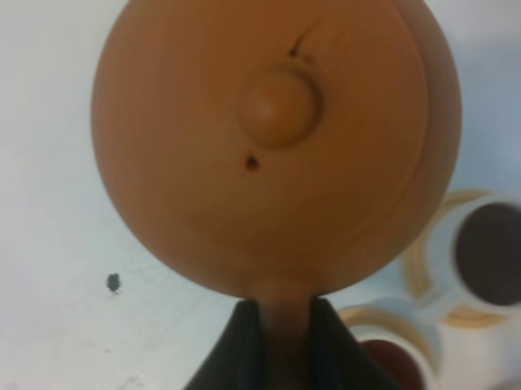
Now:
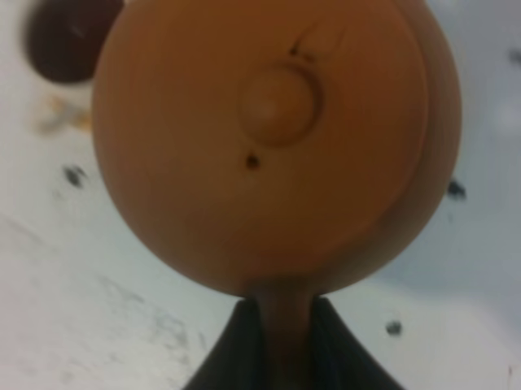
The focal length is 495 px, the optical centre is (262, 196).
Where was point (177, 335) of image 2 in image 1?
out of view
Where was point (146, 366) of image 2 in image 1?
out of view
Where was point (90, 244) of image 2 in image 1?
out of view
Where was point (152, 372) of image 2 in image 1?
out of view
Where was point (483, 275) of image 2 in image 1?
out of view
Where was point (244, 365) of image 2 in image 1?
on the gripper
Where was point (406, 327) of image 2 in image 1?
out of view
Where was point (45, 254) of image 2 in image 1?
out of view
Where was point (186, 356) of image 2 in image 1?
out of view
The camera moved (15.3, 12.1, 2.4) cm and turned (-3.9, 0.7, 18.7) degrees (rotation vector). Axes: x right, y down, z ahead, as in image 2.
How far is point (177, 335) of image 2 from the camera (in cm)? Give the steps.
In image 1: out of view, so can't triangulate
Estimated depth ≈ 23.6 cm
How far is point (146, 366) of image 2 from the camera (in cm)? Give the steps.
In image 1: out of view, so can't triangulate
Estimated depth ≈ 23.6 cm
